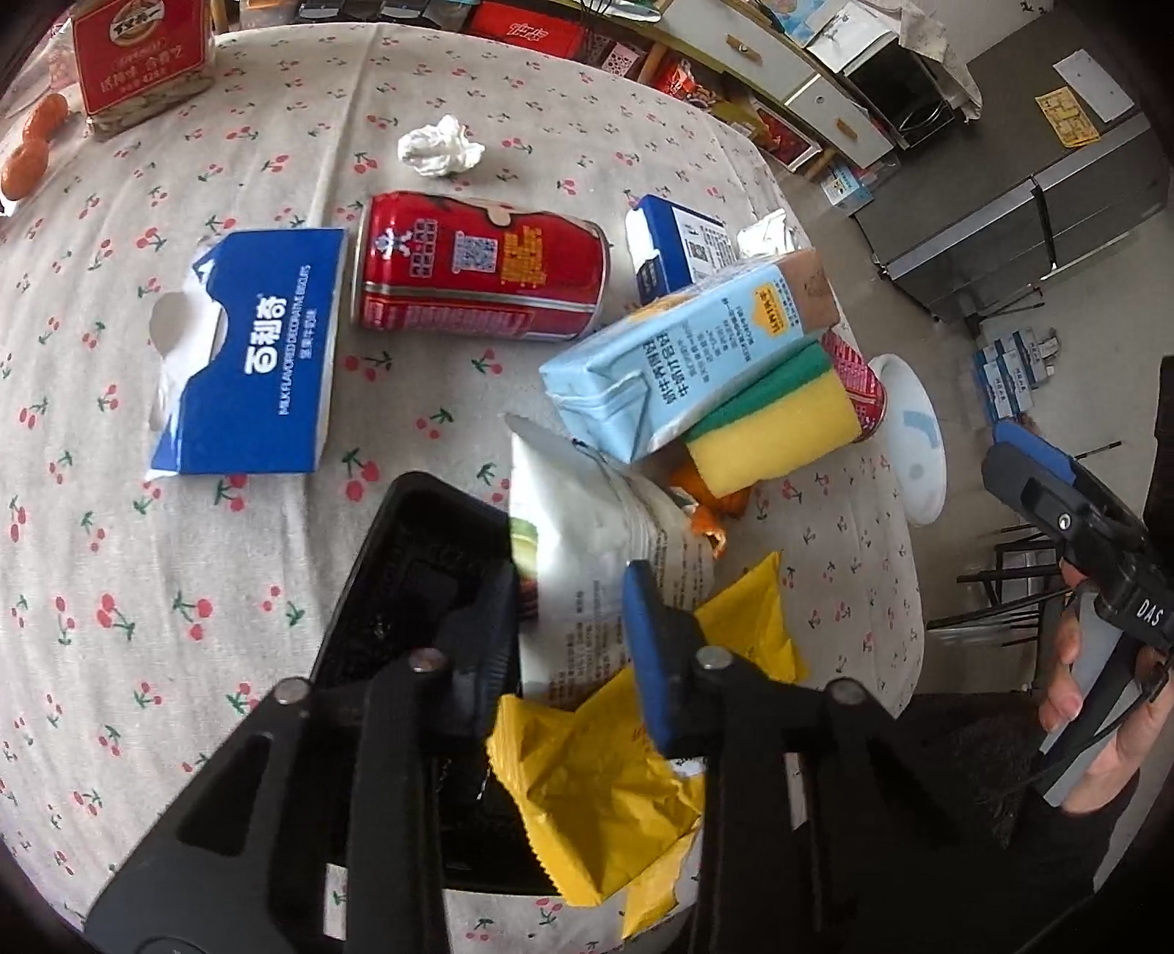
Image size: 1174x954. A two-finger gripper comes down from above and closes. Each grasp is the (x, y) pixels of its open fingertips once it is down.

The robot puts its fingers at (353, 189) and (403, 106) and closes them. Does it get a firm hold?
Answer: No

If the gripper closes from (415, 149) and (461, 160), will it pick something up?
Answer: No

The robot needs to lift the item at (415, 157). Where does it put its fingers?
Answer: [[379, 143], [497, 169]]

